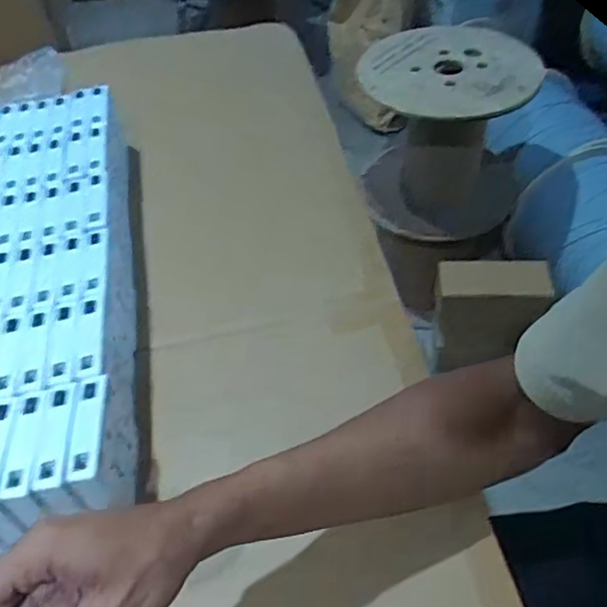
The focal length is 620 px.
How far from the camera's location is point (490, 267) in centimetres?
123.3

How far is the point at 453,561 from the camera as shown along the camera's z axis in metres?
0.437

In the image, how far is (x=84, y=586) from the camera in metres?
0.324

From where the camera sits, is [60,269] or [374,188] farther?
[374,188]

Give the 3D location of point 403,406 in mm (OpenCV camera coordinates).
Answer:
(67, 69, 418)

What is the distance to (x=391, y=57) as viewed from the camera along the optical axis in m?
1.221

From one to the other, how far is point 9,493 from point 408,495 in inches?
10.38

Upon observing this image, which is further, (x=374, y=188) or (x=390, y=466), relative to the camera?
(x=374, y=188)

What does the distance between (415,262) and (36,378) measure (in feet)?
3.134

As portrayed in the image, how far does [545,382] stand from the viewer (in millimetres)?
387

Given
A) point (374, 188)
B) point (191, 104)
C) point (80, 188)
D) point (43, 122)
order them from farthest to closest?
point (374, 188) → point (191, 104) → point (43, 122) → point (80, 188)

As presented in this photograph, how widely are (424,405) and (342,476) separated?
74 mm

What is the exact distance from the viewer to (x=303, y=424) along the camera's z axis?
21.64 inches

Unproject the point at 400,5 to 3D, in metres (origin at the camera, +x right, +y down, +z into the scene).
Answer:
(0.323, -0.989, 2.069)

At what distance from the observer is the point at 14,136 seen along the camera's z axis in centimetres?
69.3

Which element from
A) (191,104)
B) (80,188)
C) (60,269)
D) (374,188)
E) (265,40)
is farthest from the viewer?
(374,188)

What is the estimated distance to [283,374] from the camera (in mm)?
553

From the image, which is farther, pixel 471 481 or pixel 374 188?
pixel 374 188

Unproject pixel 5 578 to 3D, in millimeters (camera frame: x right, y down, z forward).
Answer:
(-152, 140, 318)

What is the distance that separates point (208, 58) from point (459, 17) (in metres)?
1.067

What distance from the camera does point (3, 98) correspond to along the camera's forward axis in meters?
0.905

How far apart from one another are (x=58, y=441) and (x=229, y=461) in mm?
156

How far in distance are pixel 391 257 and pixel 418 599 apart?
0.934 metres
